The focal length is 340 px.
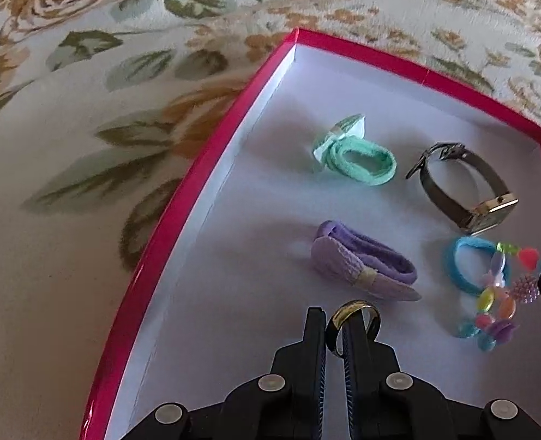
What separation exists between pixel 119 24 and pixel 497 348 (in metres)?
0.38

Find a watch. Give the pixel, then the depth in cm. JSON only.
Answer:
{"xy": [463, 186], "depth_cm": 18.2}

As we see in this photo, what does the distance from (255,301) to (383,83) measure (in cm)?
17.5

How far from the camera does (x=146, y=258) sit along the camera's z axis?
12.4cm

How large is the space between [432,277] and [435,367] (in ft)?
0.15

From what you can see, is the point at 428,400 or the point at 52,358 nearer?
the point at 428,400

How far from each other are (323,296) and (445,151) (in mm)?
123

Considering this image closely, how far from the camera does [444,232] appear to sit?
0.542 feet

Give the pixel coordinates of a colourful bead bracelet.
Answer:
(490, 311)

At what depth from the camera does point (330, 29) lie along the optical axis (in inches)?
10.40

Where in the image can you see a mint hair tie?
(360, 156)

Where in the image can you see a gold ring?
[336,320]

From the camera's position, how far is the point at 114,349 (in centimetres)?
10.5

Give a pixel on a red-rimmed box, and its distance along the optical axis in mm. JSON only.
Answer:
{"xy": [196, 179], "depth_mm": 147}

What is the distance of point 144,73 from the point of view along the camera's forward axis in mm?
228

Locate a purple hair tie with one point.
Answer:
[360, 265]

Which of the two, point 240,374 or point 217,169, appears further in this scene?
point 217,169

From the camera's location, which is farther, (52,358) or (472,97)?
(472,97)

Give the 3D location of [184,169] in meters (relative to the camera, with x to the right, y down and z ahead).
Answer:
(-0.045, -0.026, 0.174)

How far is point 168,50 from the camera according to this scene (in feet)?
0.80

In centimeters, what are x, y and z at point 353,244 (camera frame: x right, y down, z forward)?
(3.7, 1.1, 15.0)

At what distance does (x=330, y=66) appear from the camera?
226 mm

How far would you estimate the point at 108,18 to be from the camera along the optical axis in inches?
10.32
